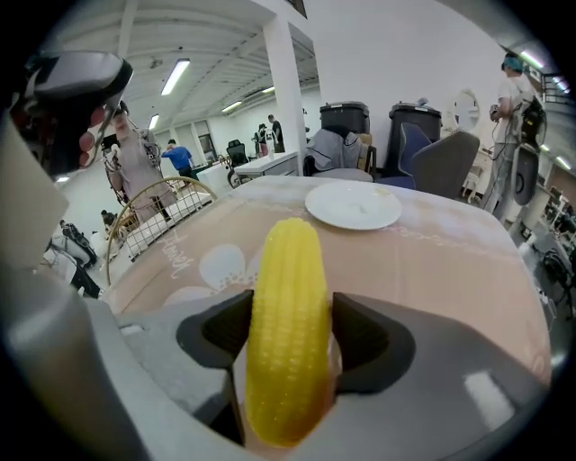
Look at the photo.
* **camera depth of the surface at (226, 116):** 4.425 meters
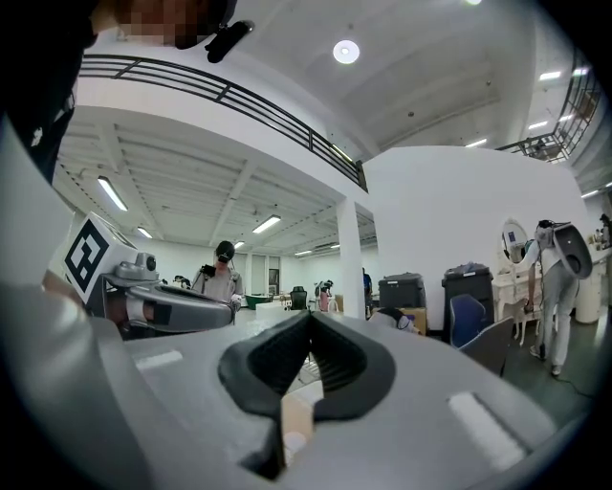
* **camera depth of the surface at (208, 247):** 4.972 meters
